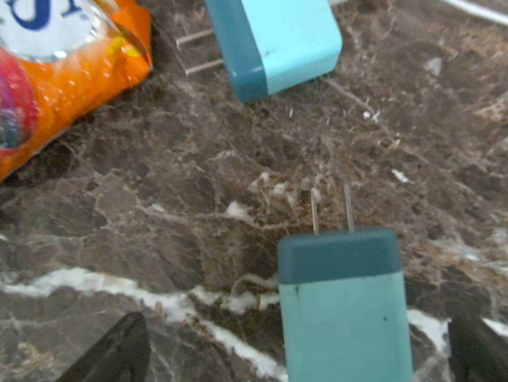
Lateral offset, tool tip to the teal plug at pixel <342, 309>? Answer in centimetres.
Around 1.5 centimetres to the right.

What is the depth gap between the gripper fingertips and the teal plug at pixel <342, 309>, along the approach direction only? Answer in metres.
Approximately 0.009 metres.

